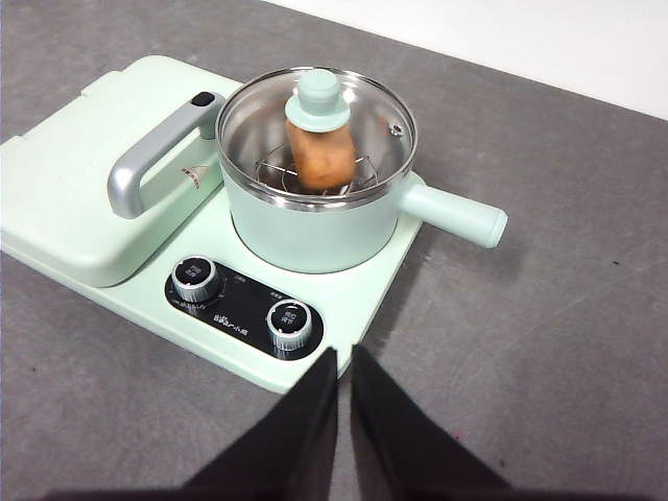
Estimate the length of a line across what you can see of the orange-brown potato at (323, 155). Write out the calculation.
Actual size ≈ 4.9 cm
Edges: (293, 155), (355, 155)
Size in pixels = 355 − 293 = 62 px
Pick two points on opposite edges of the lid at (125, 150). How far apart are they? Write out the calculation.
Actual size ≈ 25.3 cm
Edges: (19, 257), (206, 70)
Size in pixels = √((206 − 19)² + (257 − 70)²) = 264 px
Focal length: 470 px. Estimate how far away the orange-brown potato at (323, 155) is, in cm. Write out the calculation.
Depth = focal length × actual size / size in pixels = 470 × 4.9 / 62 = 37.1 cm
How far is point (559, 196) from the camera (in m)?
0.541
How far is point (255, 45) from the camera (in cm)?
70.3
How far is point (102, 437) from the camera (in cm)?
35.8
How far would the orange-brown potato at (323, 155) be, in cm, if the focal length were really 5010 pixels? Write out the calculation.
Depth = focal length × actual size / size in pixels = 5010 × 4.9 / 62 = 396.0 cm
